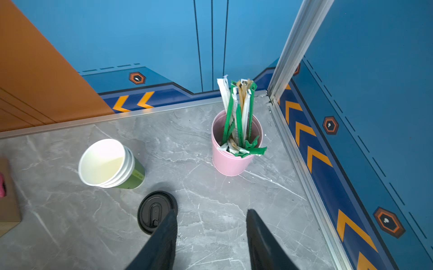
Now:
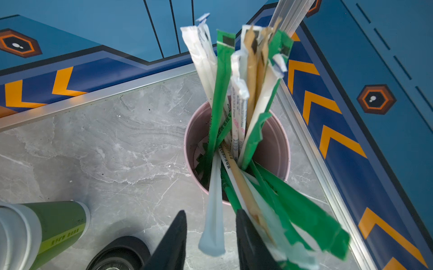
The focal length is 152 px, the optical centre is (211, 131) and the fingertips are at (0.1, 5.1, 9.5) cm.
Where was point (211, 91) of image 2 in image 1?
[227, 103]
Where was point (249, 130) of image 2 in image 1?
[242, 122]
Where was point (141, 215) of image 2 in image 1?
[175, 181]
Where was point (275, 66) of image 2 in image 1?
[248, 93]
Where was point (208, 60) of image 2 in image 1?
[226, 92]
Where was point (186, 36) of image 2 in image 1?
[219, 82]
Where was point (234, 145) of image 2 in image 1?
[236, 133]
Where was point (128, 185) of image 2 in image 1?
[170, 162]
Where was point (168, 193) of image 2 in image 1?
[193, 171]
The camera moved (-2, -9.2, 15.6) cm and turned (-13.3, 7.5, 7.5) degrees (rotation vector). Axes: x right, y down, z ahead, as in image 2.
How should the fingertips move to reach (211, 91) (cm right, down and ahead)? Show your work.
In image 1: (227, 103)
Lens distortion: small
Without the rotation = (227, 103) rotated by (13.3, -7.5, -7.5) degrees = (201, 64)
Shift in y = 64 − 91 = -27 px
Pixels from centre = 64 − 131 = -67 px
Depth = (focal length × move down − pixels from centre × move ahead) / shift = (152 × (-9.2) − (-67) × 15.6) / (-27) = (-1398.4 − (-1045.2)) / (-27) = -353.2 / (-27) = 13.1 cm
Right of the camera = (x − centre x) × depth / focal length = (211 − 211) × 13.1 / 152 = 0.0 cm
Down from the camera = (y − centre y) × depth / focal length = (91 − 131) × 13.1 / 152 = -3.4 cm
From the fingertips = (right, down, depth) − fingertips = (0.0, -3.4, 13.1) − (0.1, 5.1, 9.5) = (-0.1, -8.5, 3.6) cm
Would the fingertips close on that exact spot? no
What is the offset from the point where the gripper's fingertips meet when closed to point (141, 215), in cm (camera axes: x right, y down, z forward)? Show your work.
In image 1: (175, 181)
Lens distortion: small
Without the rotation = (175, 181) rotated by (13.3, -7.5, -7.5) degrees = (160, 151)
Shift in y = 151 − 215 = -64 px
Pixels from centre = 151 − 131 = 20 px
Depth = (focal length × move down − pixels from centre × move ahead) / shift = (152 × (-9.2) − 20 × 15.6) / (-64) = (-1398.4 − 312) / (-64) = -1710.4 / (-64) = 26.7 cm
Right of the camera ≈ -12.4 cm
Down from the camera ≈ 13.7 cm
From the fingertips = (right, down, depth) − fingertips = (-12.4, 13.7, 26.7) − (0.1, 5.1, 9.5) = (-12.5, 8.6, 17.2) cm
Would the fingertips close on that exact spot? no
